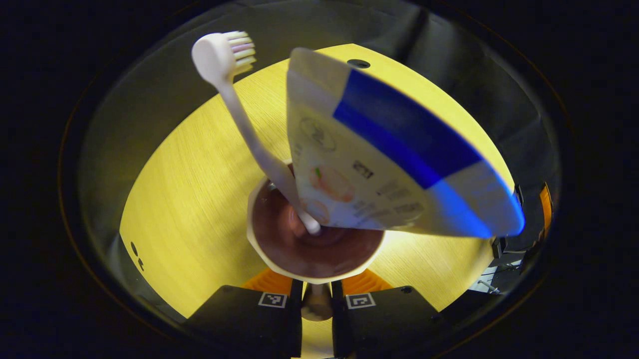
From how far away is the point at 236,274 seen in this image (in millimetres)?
180

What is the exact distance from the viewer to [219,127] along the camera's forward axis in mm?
230

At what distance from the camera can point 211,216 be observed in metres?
0.199

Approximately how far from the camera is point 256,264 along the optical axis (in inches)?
7.26

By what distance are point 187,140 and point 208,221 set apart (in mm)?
190

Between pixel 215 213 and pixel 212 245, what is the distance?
0.060 m

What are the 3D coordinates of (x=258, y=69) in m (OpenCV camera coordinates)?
(-0.130, -0.284, 0.243)

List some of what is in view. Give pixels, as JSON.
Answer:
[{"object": "toothbrush", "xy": [234, 99]}]

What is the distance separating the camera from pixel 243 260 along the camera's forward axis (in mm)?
185

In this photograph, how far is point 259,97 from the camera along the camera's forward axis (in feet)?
0.786

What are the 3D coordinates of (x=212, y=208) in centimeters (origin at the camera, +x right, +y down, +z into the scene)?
(-16.0, 4.1, 20.1)

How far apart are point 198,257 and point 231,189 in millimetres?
154

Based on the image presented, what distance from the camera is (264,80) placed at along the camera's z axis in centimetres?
24.9

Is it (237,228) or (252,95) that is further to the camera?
(252,95)

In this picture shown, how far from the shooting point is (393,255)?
0.198m

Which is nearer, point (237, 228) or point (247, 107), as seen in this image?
point (237, 228)

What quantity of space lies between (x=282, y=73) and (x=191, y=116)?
22.8 cm
